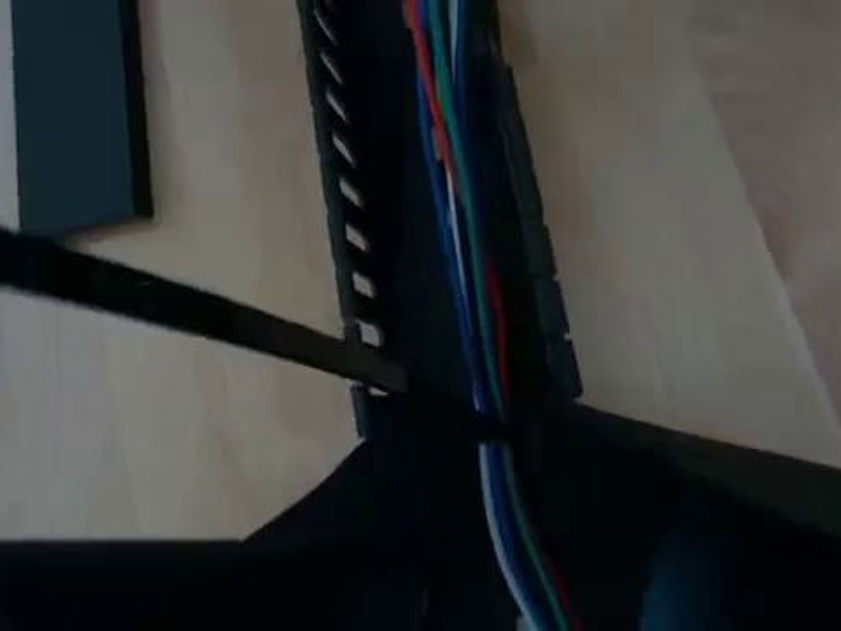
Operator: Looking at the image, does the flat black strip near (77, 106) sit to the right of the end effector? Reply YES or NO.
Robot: NO
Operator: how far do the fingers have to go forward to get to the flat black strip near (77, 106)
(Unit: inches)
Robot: 5.1 inches ahead.
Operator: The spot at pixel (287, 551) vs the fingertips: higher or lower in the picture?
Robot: In the picture, the spot at pixel (287, 551) appears lower than the fingertips.
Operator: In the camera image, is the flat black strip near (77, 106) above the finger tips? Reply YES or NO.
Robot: YES.
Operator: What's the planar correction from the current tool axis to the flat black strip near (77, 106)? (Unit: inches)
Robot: Move 5.7 inches to the left and 2.3 inches up.
